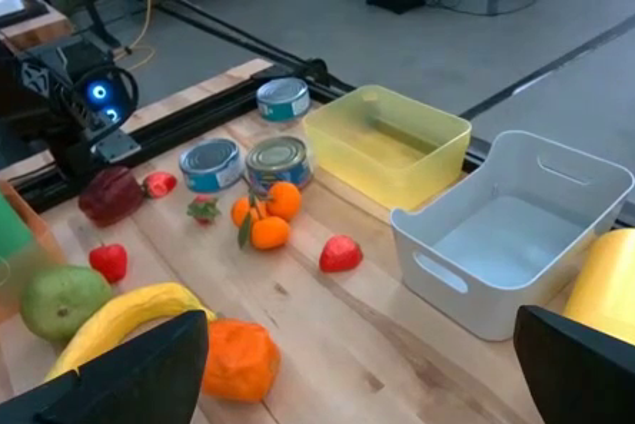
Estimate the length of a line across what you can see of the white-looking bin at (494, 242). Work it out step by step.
Physical size ≈ 21.0 cm
Edges: (425, 297), (582, 153)
Apparent size = √((582 − 425)² + (297 − 153)²) = 213 px
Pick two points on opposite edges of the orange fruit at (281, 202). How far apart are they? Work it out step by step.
Physical size ≈ 4.1 cm
Edges: (277, 215), (290, 183)
Apparent size = √((290 − 277)² + (215 − 183)²) = 35 px
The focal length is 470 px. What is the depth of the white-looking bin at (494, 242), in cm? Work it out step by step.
Distance = focal length × physical size / apparent size = 470 × 21.0 / 213 = 46.3 cm
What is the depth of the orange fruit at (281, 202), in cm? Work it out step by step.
Distance = focal length × physical size / apparent size = 470 × 4.1 / 35 = 55.1 cm
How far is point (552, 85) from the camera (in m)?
2.463
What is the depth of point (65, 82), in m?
0.597
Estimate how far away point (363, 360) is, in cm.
41.0
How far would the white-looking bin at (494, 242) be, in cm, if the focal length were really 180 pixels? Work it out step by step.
Distance = focal length × physical size / apparent size = 180 × 21.0 / 213 = 17.7 cm
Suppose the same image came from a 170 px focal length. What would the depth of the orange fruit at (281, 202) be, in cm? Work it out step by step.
Distance = focal length × physical size / apparent size = 170 × 4.1 / 35 = 19.9 cm
